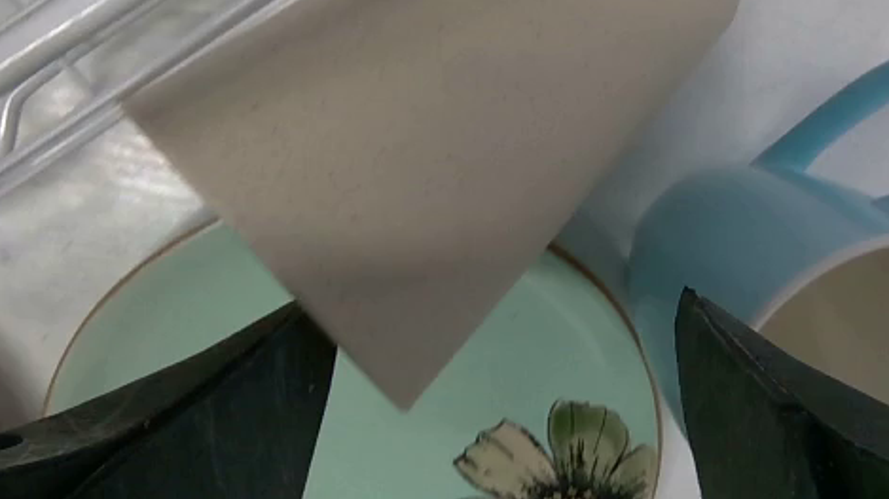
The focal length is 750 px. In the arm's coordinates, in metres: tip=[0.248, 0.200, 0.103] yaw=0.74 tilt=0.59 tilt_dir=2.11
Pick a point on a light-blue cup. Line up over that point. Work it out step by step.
Light-blue cup: pixel (861, 283)
Where the gripper would land: (498, 300)
Gap right in the picture ≈ 0.114 m
Gap up in the picture ≈ -0.021 m, after correcting for the viewing angle (in raw pixels, the point is above the landing spot)
Picture right, in the arm's axes = (cos(yaw), sin(yaw)) = (cos(0.74), sin(0.74)) = (0.738, 0.674)
Picture up, in the arm's axes = (-sin(yaw), cos(yaw)) = (-0.674, 0.738)
Move = gap right * picture right + gap up * picture up = 0.114 * (0.738, 0.674) + (-0.021) * (-0.674, 0.738) = (0.098, 0.061) m
Goal = tip + move = (0.248, 0.200) + (0.098, 0.061) = (0.346, 0.261) m
Length of the move = sqrt(0.098^2 + 0.061^2) = 0.115 m
Lined up to begin with (within 0.02 m)? 0.115 >= 0.02, so no
